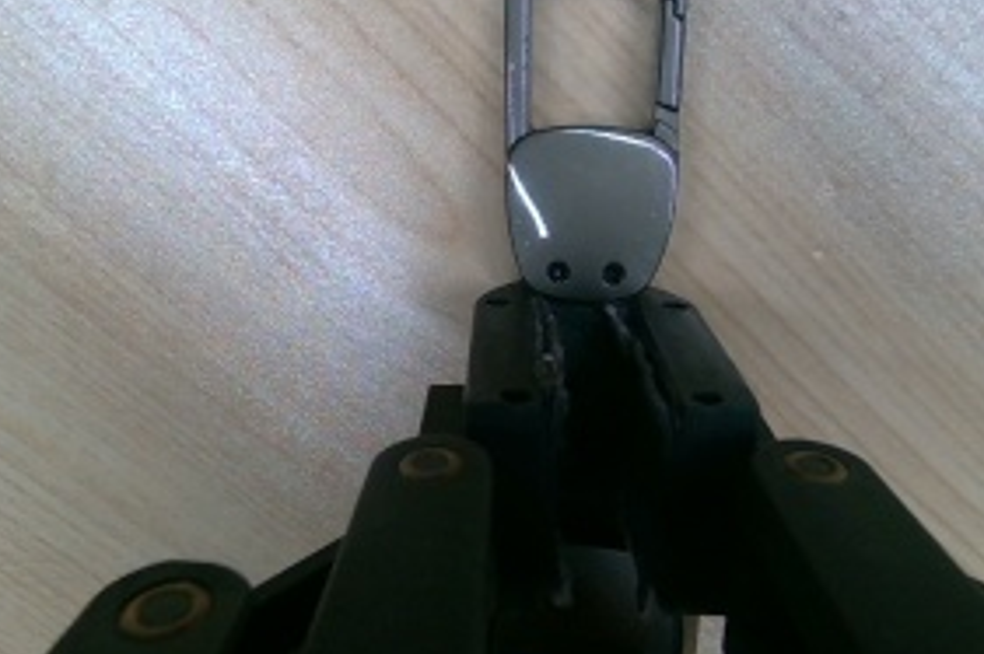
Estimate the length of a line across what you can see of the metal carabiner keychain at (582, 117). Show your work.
Actual span ≈ 2.1 cm
Edges: (509, 117), (677, 117)
Apparent span = 677 - 509 = 168 px
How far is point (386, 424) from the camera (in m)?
0.11
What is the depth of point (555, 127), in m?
0.09
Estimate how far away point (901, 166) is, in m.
0.10
